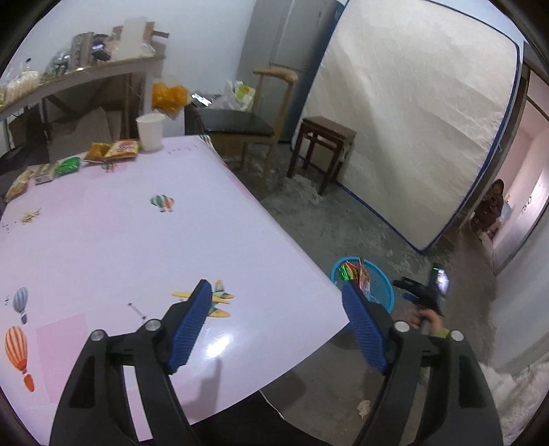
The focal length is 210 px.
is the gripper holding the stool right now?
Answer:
No, the stool's across the room.
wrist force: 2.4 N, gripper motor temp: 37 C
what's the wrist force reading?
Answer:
2.4 N
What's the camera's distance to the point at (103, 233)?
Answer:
About 23.4 centimeters
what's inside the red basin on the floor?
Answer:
The basin is blue, not red, and it has a few mixed items in it.
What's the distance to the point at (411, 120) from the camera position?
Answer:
About 96.1 centimeters
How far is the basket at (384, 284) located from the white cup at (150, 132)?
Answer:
About 83.6 centimeters
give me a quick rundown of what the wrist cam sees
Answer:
A pale table with a colorful printed pattern fills the left side, with a few small packets and a cup near its far end. Past it are a dark-seated chair and a wooden stool on a grey floor, plus a blue basin with things in it. Dark gripper fingers show along the bottom edge.
